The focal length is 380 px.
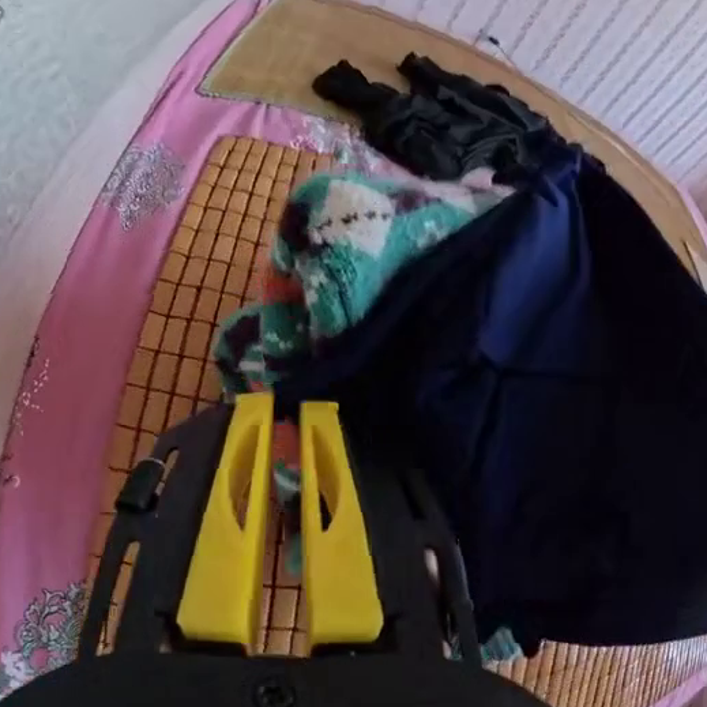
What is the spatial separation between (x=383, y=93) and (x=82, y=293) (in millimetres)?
611

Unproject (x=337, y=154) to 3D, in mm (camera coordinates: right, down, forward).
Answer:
(-17, -320, 576)

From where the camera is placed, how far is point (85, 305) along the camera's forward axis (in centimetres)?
33.6

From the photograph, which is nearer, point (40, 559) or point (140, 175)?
point (40, 559)

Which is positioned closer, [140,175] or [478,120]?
[140,175]

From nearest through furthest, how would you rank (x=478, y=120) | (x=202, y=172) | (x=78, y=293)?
(x=78, y=293), (x=202, y=172), (x=478, y=120)

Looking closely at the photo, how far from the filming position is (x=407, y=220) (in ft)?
0.566

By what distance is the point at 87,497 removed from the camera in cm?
27.6

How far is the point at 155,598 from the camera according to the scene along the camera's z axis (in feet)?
0.177

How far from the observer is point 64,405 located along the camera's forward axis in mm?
296

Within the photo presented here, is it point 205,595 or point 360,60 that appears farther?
point 360,60

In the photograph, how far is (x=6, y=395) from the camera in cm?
25.7

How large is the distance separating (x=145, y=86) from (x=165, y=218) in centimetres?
22.7

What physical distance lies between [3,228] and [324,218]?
0.279 meters

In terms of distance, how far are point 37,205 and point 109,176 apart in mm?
163

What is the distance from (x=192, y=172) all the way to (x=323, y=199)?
0.391m

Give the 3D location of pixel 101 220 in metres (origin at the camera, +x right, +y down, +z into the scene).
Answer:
(-0.290, -0.167, 0.375)

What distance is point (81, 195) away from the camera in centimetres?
33.9

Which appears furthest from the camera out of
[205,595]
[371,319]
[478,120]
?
[478,120]

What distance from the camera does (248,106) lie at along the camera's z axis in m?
0.557

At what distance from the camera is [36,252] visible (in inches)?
10.91

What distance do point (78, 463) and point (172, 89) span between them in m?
0.574

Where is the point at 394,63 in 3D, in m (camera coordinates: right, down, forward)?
(0.131, -0.736, 0.829)
